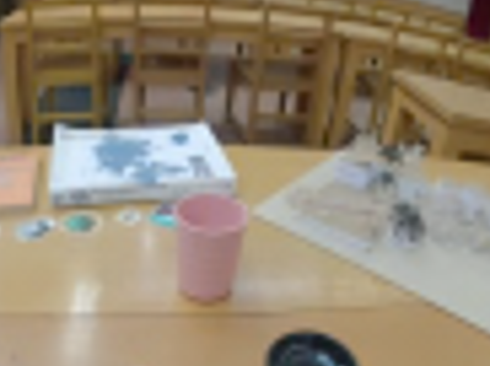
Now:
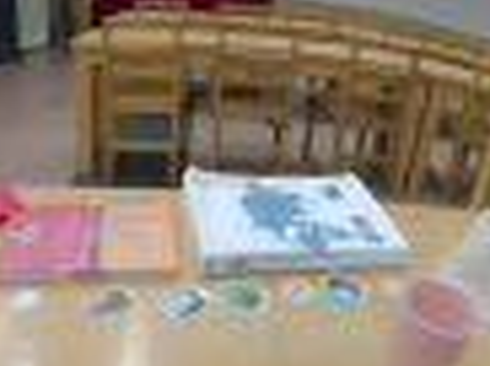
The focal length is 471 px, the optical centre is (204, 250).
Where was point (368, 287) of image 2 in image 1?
hidden
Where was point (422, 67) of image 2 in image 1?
[336, 28]
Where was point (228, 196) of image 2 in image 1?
[85, 145]
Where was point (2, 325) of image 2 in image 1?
out of view
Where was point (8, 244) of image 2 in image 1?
out of view
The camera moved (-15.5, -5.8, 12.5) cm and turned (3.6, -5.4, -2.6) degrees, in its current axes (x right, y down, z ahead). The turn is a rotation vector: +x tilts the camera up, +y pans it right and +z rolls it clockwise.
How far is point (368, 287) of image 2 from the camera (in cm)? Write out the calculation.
Match in image 1: hidden, so can't triangulate
Depth ≈ 56.5 cm
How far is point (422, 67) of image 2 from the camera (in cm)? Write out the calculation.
Match in image 1: (336, 28)
Lens distortion: too large to triangulate
Depth ≈ 217.3 cm
